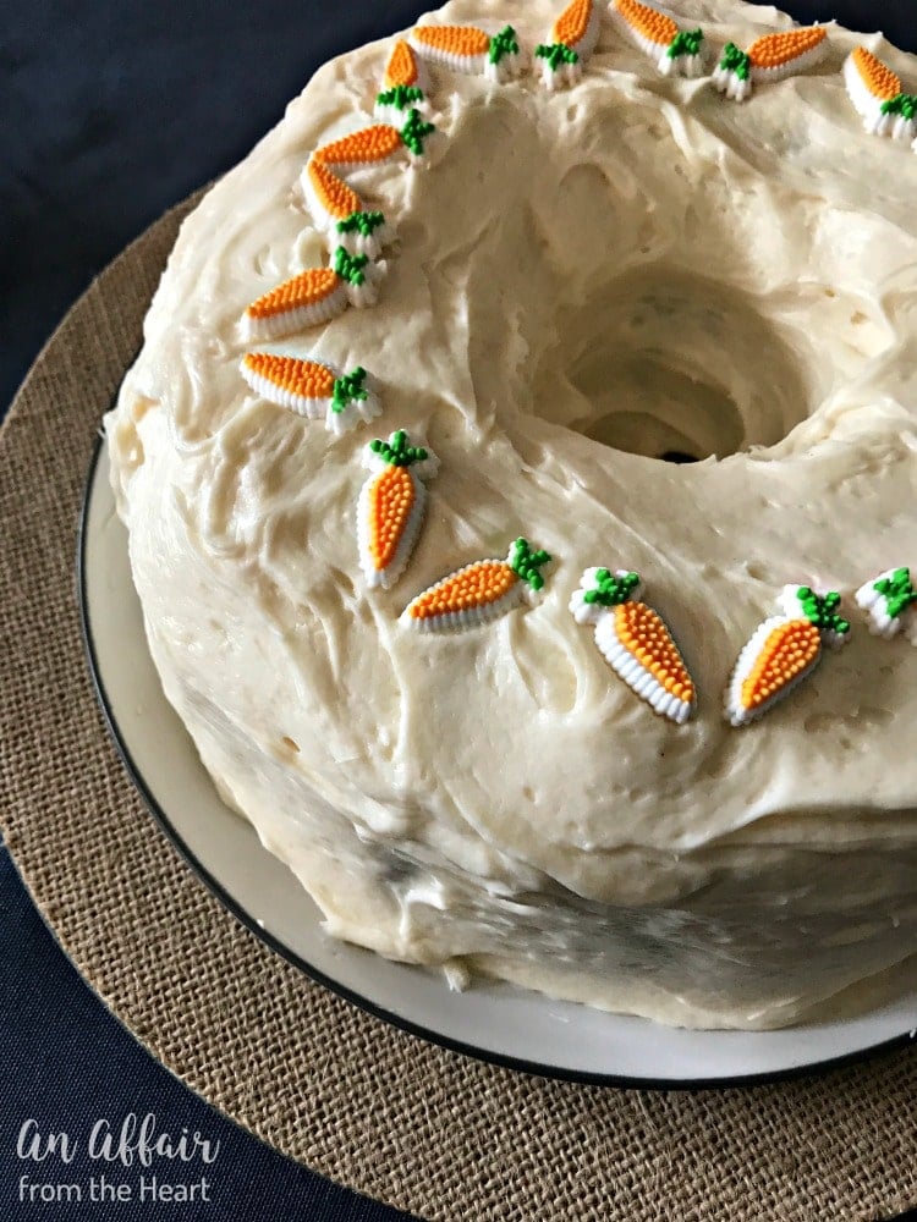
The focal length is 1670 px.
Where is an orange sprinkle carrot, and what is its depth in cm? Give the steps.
Location: (391, 506)
Opposite edges: (378, 584), (402, 429)
Apparent size = sqrt((402 - 378)^2 + (584 - 429)^2) = 157 px
True size ≈ 3.0 cm
Depth = focal length * true size / apparent size = 1670 * 3.0 / 157 = 31.9 cm
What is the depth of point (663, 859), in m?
0.304
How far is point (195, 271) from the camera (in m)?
0.352
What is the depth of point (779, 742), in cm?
30.5
